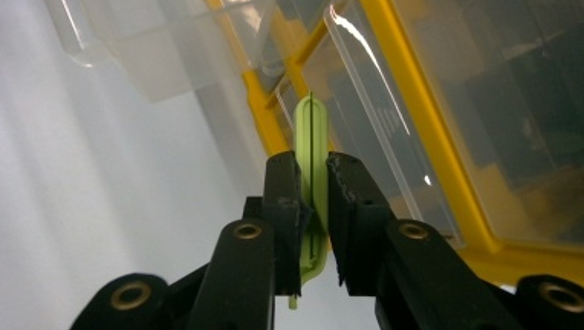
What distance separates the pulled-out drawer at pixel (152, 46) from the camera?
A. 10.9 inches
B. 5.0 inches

B. 5.0 inches

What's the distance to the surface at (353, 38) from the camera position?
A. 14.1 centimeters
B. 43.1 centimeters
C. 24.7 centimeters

A. 14.1 centimeters

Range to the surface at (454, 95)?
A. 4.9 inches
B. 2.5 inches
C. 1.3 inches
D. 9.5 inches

A. 4.9 inches

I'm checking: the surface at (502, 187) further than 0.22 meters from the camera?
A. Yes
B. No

B. No

